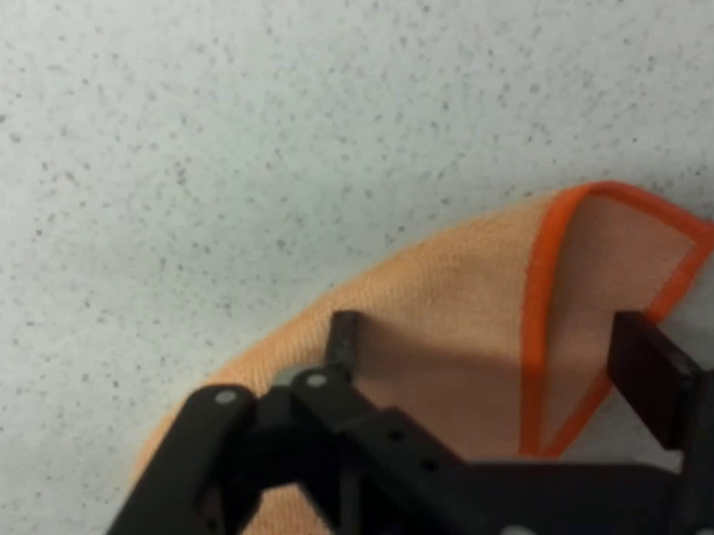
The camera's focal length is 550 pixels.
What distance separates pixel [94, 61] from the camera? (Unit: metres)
0.144 m

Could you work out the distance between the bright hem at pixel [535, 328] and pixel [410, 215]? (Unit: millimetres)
49 mm

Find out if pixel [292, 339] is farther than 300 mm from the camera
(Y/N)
N

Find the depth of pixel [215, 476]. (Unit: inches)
3.6 in

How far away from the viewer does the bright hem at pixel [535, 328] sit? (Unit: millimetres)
157 mm

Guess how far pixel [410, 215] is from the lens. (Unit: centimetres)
15.6 cm

